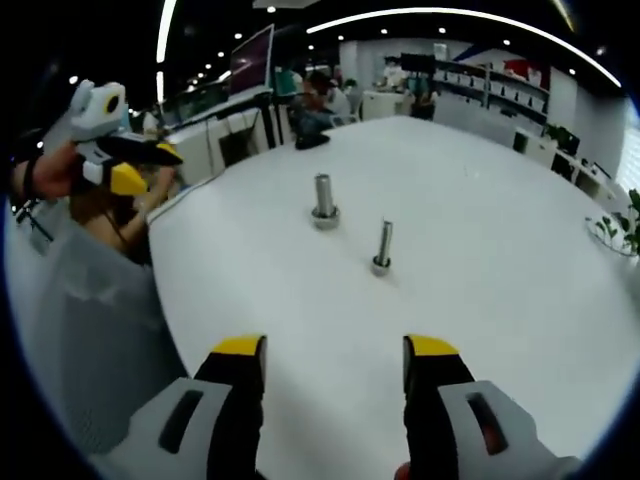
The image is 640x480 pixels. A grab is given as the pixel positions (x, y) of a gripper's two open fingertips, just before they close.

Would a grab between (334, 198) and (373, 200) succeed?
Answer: No

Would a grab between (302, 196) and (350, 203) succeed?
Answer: Yes

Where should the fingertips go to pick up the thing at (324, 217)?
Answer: [[306, 198], [344, 201]]

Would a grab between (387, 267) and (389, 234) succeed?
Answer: Yes

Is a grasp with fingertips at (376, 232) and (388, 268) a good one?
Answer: Yes

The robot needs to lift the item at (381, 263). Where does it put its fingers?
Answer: [[366, 255], [402, 244]]

